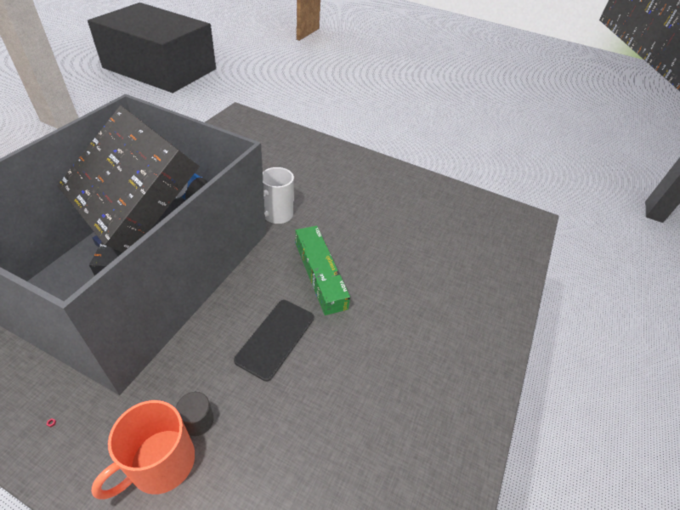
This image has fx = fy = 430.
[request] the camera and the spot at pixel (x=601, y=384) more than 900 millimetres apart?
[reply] yep
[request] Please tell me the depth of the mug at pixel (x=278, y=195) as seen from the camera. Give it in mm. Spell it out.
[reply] eight hundred sixty-seven millimetres
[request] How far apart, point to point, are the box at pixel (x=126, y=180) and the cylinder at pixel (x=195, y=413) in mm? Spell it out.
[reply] three hundred fifty-nine millimetres
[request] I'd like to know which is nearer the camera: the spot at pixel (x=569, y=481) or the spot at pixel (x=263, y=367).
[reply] the spot at pixel (x=263, y=367)
